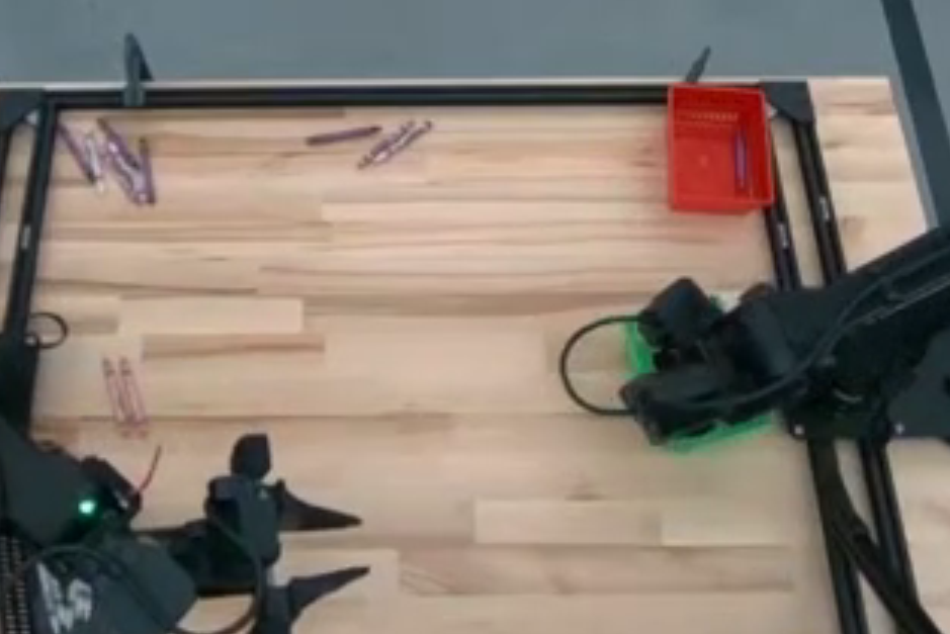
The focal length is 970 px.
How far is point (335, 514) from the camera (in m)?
0.79
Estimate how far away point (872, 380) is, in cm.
89.9
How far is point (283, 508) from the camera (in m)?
0.76
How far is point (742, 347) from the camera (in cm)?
76.5
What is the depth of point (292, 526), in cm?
80.1
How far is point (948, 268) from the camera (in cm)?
69.6
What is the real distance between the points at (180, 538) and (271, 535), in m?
0.08
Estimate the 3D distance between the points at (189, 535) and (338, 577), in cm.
12.2
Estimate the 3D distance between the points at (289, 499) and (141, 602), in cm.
16.0
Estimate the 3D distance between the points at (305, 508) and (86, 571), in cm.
17.6
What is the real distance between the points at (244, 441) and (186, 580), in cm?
11.7
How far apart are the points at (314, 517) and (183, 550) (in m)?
0.11
